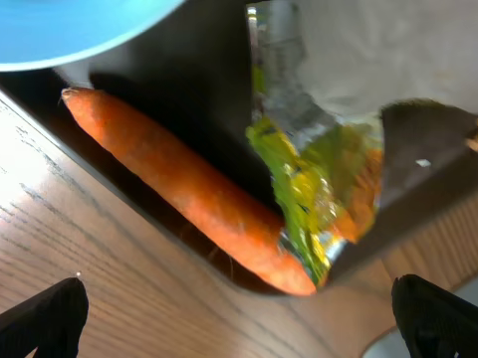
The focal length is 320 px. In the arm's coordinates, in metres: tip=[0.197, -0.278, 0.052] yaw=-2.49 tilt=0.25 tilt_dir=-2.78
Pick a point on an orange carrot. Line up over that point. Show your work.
Orange carrot: at (225, 213)
Going straight down, the gripper lands at: (217, 222)
Offset right in the picture ≈ 0.004 m
Offset up in the picture ≈ 0.003 m
Picture right, in the arm's axes = (cos(yaw), sin(yaw)) = (cos(-2.49), sin(-2.49)) = (-0.795, -0.606)
Picture up, in the arm's axes = (-sin(yaw), cos(yaw)) = (0.606, -0.795)
Move = offset right · picture right + offset up · picture up = 0.004 · (-0.795, -0.606) + 0.003 · (0.606, -0.795) = (-0.001, -0.005) m
Target = tip + move = (0.197, -0.278) + (-0.001, -0.005) = (0.196, -0.283) m
Distance to move = √((-0.001)² + (-0.005)²) = 0.005 m
Lined up before moving (within 0.02 m)? 0.005 < 0.02, so yes
